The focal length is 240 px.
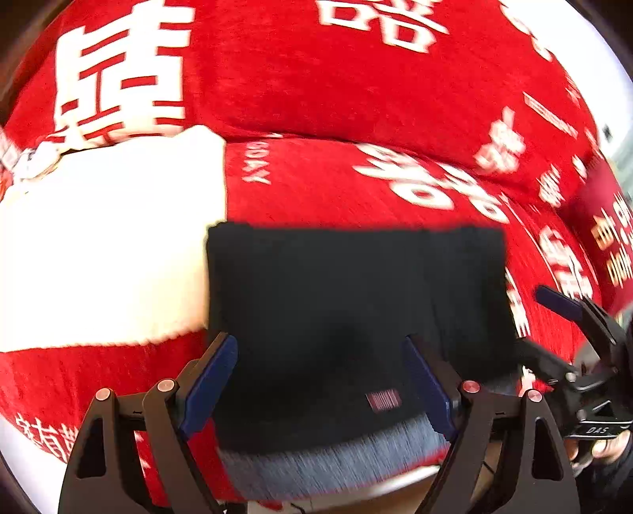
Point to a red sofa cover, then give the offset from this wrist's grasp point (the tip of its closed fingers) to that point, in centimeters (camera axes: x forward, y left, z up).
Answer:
(356, 182), offset (21.2, -5.7, 16.4)

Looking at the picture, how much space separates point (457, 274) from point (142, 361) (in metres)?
0.297

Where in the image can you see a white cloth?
(107, 245)

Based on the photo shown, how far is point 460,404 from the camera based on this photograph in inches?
2.41

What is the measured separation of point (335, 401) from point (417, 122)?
46.6 cm

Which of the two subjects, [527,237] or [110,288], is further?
[527,237]

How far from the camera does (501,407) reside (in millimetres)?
54

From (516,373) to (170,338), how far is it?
1.082 ft

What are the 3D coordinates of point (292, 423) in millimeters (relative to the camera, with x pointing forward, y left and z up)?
(127, 15, -93)

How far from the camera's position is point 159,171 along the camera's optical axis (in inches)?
10.77

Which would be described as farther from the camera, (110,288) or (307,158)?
(307,158)

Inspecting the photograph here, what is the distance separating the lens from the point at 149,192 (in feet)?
0.826

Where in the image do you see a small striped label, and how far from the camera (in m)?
(383, 400), 0.143 m

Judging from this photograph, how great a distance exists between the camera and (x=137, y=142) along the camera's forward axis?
298 millimetres

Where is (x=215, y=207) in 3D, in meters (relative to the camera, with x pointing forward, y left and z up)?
(0.269, 0.123, 0.075)

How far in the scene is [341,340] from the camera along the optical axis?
0.157 meters

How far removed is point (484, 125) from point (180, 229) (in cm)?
59.9

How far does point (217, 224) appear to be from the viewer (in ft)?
0.601

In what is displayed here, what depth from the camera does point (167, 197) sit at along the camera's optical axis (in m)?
0.257

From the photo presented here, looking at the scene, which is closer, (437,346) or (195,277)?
(437,346)
